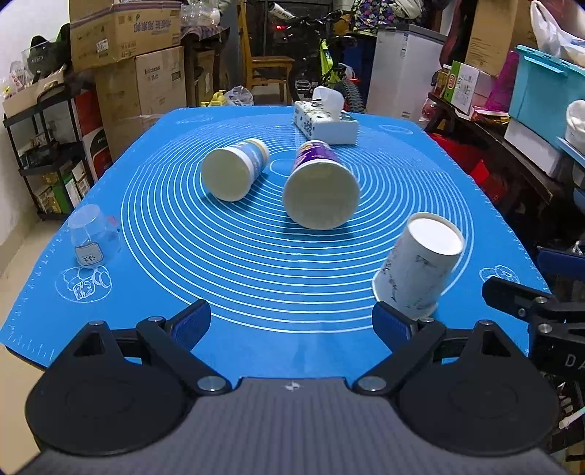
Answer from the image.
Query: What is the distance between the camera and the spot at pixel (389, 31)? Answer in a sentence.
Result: Relative to the camera, the spot at pixel (389, 31) sits at a depth of 1.303 m.
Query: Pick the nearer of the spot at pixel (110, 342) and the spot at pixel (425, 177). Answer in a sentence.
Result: Looking at the spot at pixel (110, 342) and the spot at pixel (425, 177), the camera sits closer to the spot at pixel (110, 342).
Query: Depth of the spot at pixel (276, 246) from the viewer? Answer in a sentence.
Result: Looking through the camera, the spot at pixel (276, 246) is about 0.286 m away.
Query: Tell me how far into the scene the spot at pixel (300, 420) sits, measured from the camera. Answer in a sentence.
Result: The photo places the spot at pixel (300, 420) at a depth of 0.048 m.
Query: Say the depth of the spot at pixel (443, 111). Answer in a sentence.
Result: From where the picture was taken, the spot at pixel (443, 111) is about 1.085 m away.
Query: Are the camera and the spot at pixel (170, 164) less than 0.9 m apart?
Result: Yes.
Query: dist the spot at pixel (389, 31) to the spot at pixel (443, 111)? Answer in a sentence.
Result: The spot at pixel (443, 111) lies at a distance from the spot at pixel (389, 31) of about 0.753 m.
